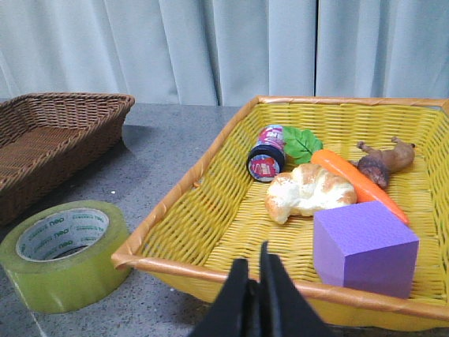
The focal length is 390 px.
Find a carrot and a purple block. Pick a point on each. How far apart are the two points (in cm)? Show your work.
Carrot: at (368, 191), depth ≈ 42.1 cm
Purple block: at (365, 249), depth ≈ 28.5 cm
Gap across the image ≈ 5.8 cm
Depth gap = 42.1 − 28.5 = 13.6 cm
Distance = √(gap across the image² + depth gap²) = √(5.8² + 13.6²) = 14.8 cm
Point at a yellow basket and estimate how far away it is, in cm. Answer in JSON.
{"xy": [211, 221], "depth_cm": 40.7}
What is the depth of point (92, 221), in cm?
40.9
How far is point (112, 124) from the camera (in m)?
0.60
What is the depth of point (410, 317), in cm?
25.2
